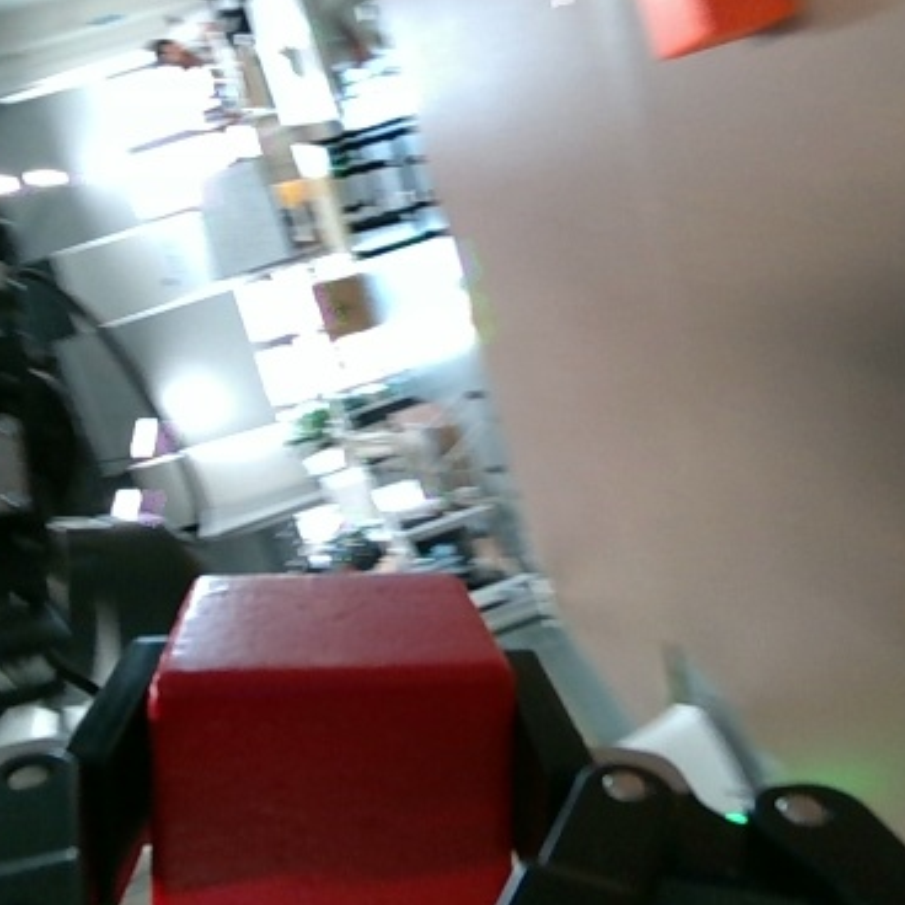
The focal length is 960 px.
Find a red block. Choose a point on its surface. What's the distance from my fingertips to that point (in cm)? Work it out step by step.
Where the fingertips would meet: pixel (344, 694), depth ≈ 16.4 cm
Red block: pixel (333, 714), depth ≈ 12.5 cm
Forward = object depth - fingertip depth = 12.5 - 16.4 = -3.9 cm
Right of the fingertips ≈ 0.1 cm
Down from the fingertips ≈ -1.2 cm
Straight-line distance = √(forward² + right² + down²) = √((-3.9)² + 0.1² + (-1.2)²) = 4.1 cm
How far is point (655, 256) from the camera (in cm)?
69.7
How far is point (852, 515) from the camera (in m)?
0.54
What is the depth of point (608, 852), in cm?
10.0
